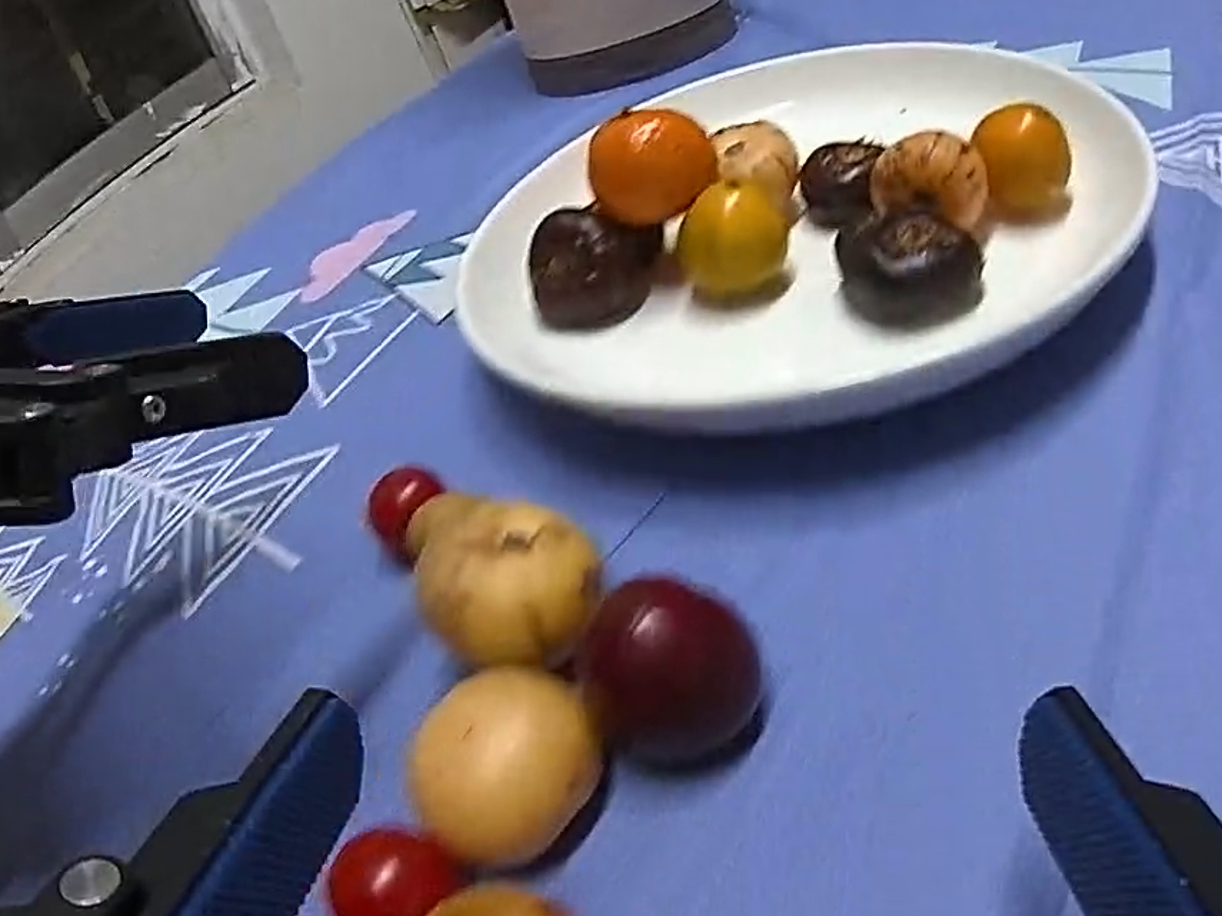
- farther item, the dark fruit near (x=673, y=680) vs the plate near (x=809, y=93): plate
- gripper opening for the dark fruit near (x=673, y=680) (inches): 1.4
